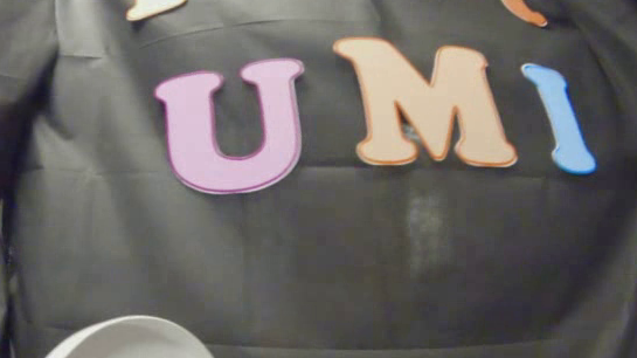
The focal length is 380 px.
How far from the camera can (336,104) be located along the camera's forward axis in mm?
716

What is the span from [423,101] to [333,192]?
0.902 ft

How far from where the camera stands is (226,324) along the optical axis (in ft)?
1.940

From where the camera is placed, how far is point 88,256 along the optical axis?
2.017 feet

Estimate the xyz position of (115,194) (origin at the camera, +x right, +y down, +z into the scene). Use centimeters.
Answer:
(-39.3, 2.4, 67.6)

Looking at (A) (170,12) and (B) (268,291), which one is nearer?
(B) (268,291)

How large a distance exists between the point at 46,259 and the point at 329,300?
552 millimetres

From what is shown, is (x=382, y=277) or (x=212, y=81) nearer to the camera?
(x=382, y=277)

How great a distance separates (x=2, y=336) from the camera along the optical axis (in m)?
0.467

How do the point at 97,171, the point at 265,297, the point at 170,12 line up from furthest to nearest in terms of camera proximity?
1. the point at 170,12
2. the point at 97,171
3. the point at 265,297

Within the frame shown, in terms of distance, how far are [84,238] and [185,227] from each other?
0.208 metres

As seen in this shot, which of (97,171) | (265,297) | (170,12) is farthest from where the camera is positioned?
(170,12)

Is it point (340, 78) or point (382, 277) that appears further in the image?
point (340, 78)

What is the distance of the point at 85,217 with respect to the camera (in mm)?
646

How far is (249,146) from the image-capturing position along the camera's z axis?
0.711 metres

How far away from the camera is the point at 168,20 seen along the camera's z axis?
0.812 meters

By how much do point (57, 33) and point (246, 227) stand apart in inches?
31.33

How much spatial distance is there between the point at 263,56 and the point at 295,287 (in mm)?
519

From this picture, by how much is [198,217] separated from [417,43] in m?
0.615

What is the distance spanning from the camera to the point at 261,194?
675 millimetres

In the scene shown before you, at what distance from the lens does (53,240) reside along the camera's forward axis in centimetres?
60.8

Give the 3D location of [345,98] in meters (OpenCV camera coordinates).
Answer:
(0.059, -0.173, 0.718)

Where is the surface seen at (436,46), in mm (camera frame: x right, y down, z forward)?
(276, -332, 752)
